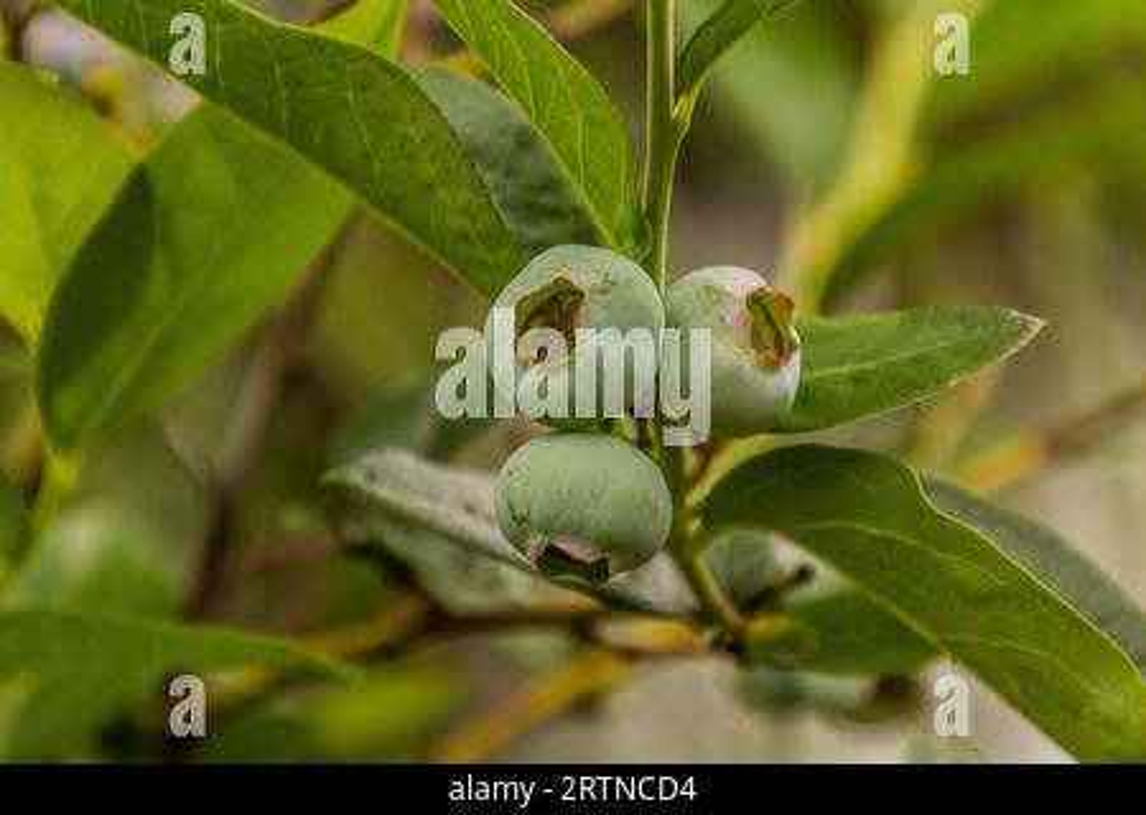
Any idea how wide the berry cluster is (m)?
The berry cluster has a width of 0.022 meters.
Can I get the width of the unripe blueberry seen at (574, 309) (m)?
The breadth of the unripe blueberry seen at (574, 309) is about 0.011 meters.
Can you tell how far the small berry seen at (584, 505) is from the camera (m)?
The range from the camera to the small berry seen at (584, 505) is 0.176 meters.
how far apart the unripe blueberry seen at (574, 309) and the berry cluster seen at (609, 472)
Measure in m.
The estimated distance from the berry cluster seen at (609, 472) to the unripe blueberry seen at (574, 309) is 0.011 meters.
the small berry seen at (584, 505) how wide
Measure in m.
The width across the small berry seen at (584, 505) works out to 0.011 meters.
